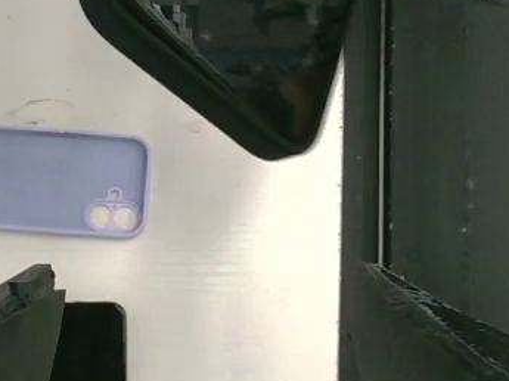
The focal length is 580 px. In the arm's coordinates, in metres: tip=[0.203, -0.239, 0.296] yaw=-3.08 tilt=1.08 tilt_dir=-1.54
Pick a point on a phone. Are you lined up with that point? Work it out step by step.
Phone: at (87, 375)
Going straight down, the gripper lands at: (192, 309)
Gap right in the image ~ -0.070 m
Gap up in the image ~ -0.045 m
Image right, in the arm's axes = (cos(yaw), sin(yaw)) = (cos(-3.08), sin(-3.08)) = (-0.998, -0.062)
Image up, in the arm's axes = (-sin(yaw), cos(yaw)) = (0.062, -0.998)
Move = gap right * image right + gap up * image up = -0.070 * (-0.998, -0.062) + (-0.045) * (0.062, -0.998) = (0.067, 0.049) m
Goal = tip + move = (0.203, -0.239) + (0.067, 0.049) = (0.270, -0.190) m
Distance to move = sqrt(0.067**2 + 0.049**2) = 0.083 m
Lined up (within 0.02 m)? 0.083 >= 0.02, so no
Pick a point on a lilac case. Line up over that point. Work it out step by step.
Lilac case: at (22, 179)
Going straight down, the gripper lands at: (192, 309)
Gap right in the image ~ -0.124 m
Gap up in the image ~ 0.092 m
Image right, in the arm's axes = (cos(yaw), sin(yaw)) = (cos(-3.08), sin(-3.08)) = (-0.998, -0.062)
Image up, in the arm's axes = (-sin(yaw), cos(yaw)) = (0.062, -0.998)
Move = gap right * image right + gap up * image up = -0.124 * (-0.998, -0.062) + 0.092 * (0.062, -0.998) = (0.129, -0.084) m
Goal = tip + move = (0.203, -0.239) + (0.129, -0.084) = (0.332, -0.323) m
Distance to move = sqrt(0.129**2 + (-0.084)**2) = 0.154 m
Lined up already (within 0.02 m)? 0.154 >= 0.02, so no
